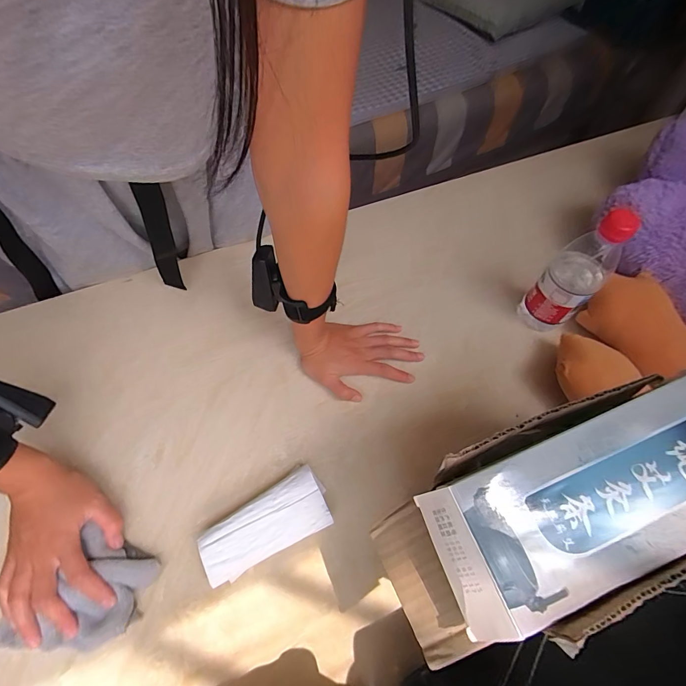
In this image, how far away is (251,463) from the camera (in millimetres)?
428

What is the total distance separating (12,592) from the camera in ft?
1.07

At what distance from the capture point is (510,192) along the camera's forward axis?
0.84 meters

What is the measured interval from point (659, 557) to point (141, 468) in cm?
46.2

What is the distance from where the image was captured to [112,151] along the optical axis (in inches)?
9.22

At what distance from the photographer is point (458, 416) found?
0.46 meters

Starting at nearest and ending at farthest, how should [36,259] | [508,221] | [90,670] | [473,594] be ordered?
[473,594], [90,670], [36,259], [508,221]

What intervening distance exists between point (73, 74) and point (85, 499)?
0.36m

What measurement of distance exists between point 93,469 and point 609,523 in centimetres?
48.3

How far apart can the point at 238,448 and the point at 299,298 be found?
0.638 ft

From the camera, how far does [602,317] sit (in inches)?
19.81

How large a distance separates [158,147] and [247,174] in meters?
0.26

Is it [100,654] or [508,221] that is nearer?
[100,654]

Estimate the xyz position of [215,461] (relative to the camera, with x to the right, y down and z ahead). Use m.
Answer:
(-0.148, 0.137, 0.426)

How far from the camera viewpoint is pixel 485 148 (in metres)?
1.36

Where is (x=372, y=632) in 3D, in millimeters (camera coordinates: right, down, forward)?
(28, 274, 353)

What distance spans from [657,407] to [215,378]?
435mm

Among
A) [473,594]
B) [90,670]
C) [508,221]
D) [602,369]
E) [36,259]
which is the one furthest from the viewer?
[508,221]

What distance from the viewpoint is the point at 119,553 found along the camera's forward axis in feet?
1.20

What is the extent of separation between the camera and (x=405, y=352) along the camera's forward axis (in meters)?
0.49

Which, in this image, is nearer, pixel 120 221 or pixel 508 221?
pixel 120 221

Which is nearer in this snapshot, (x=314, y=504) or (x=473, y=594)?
(x=473, y=594)

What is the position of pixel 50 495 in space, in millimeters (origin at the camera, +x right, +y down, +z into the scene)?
(-280, 146, 349)
